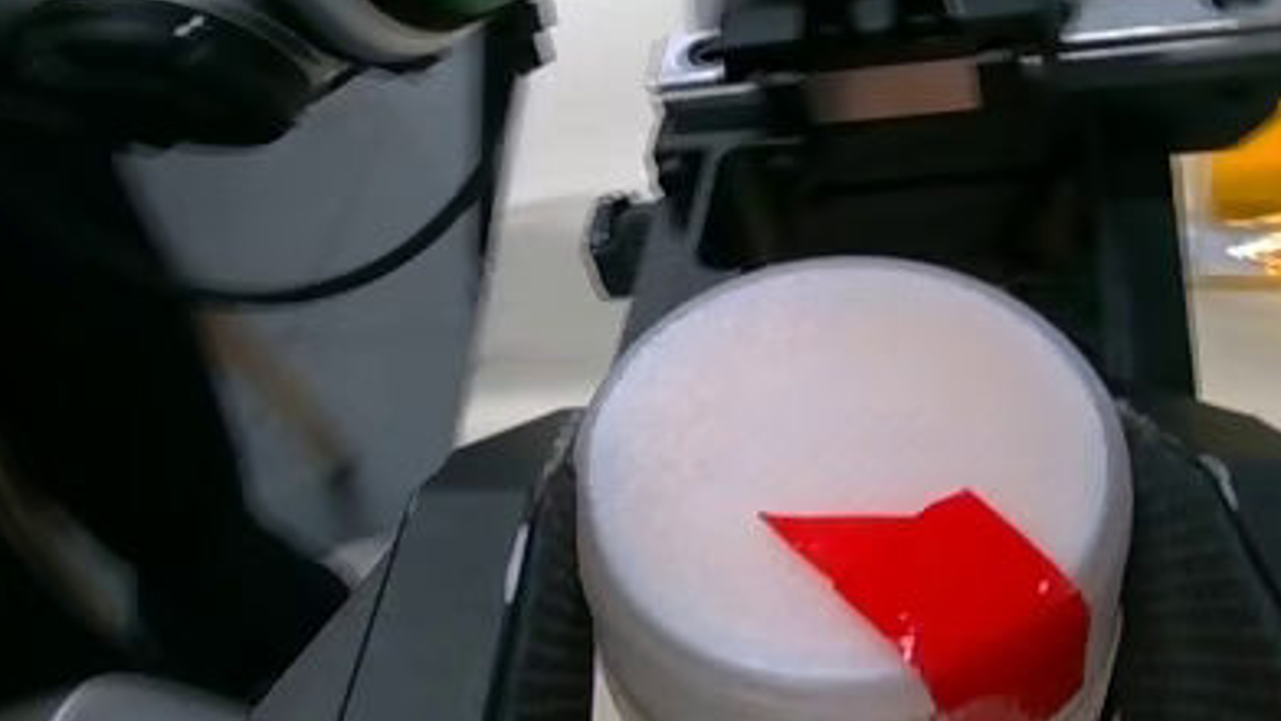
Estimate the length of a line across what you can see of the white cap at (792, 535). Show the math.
Real size ~ 3.4 cm
Edge pixels: (580, 544), (1127, 521)
Apparent size = sqrt((1127 - 580)**2 + (544 - 521)**2) = 547 px
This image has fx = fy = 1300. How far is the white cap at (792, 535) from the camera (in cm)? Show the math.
Distance from the camera = focal length * real size / apparent size = 1300 * 3.4 / 547 = 8.1 cm
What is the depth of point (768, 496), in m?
0.082
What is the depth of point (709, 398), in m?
0.088
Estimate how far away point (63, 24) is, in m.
0.261
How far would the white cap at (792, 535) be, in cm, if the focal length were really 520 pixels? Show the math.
Distance from the camera = focal length * real size / apparent size = 520 * 3.4 / 547 = 3.2 cm
